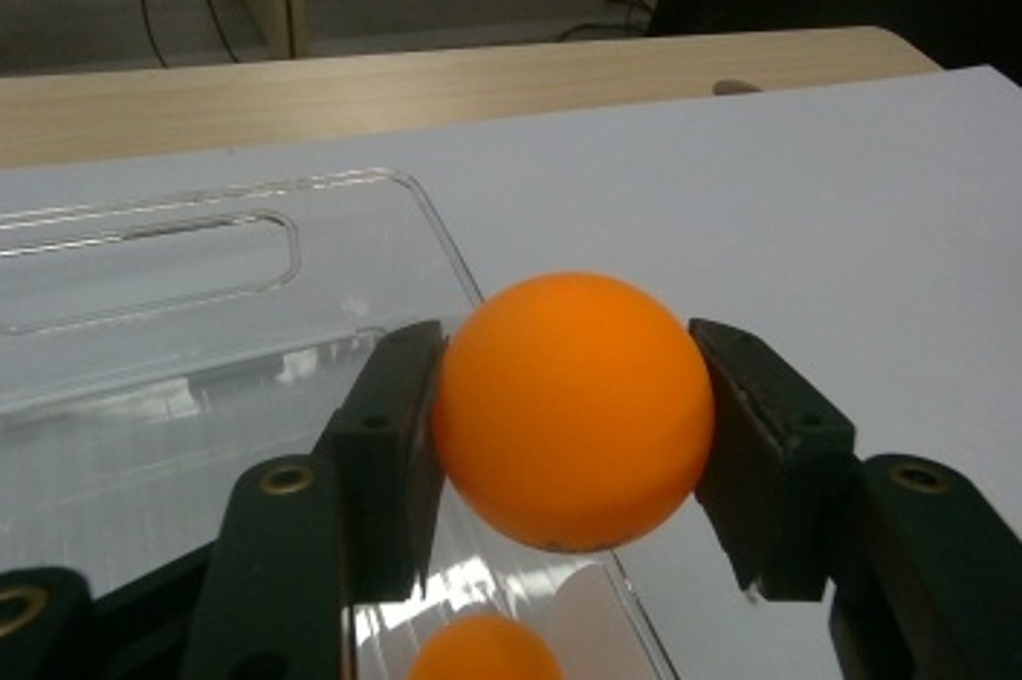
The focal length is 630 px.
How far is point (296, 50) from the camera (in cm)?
144.6
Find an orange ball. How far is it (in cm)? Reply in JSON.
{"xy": [484, 649], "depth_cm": 15.3}
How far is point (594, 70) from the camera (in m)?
0.44
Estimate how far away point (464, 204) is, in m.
0.30
